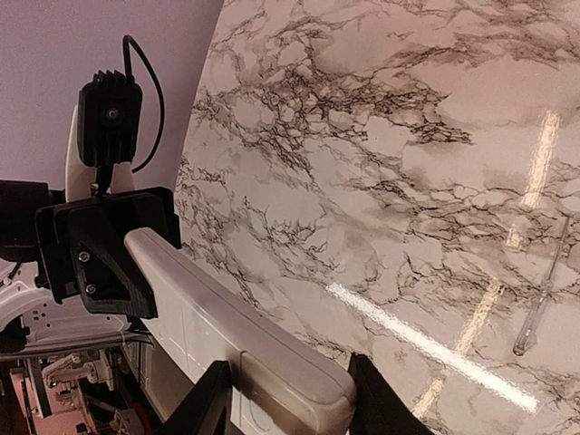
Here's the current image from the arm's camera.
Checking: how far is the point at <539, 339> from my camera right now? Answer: Approximately 0.205 metres.
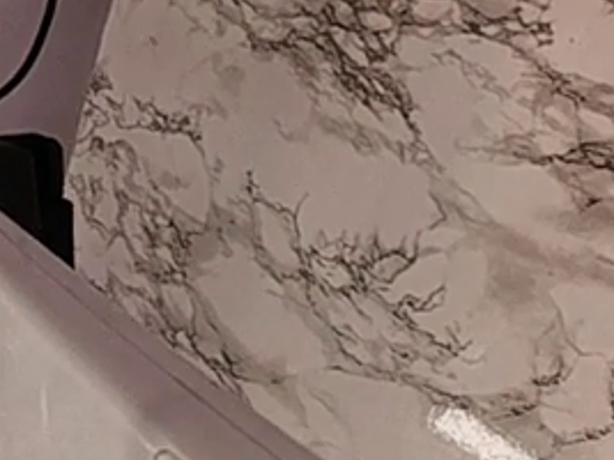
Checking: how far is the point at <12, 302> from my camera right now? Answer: Approximately 0.132 metres.
